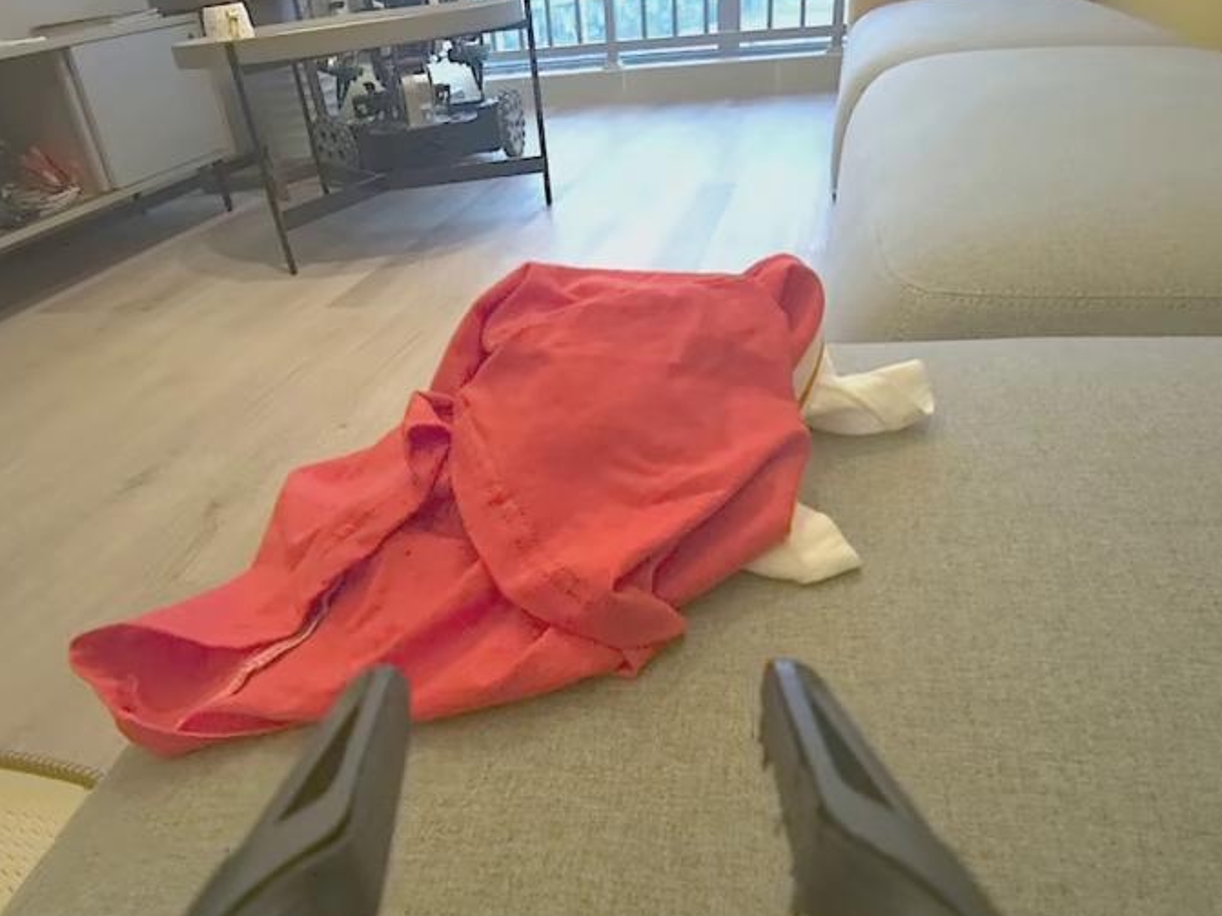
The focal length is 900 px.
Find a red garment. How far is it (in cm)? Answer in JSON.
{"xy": [485, 554], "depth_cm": 27.6}
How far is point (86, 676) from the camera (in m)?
0.297
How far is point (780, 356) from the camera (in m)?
0.320
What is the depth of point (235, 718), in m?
0.276
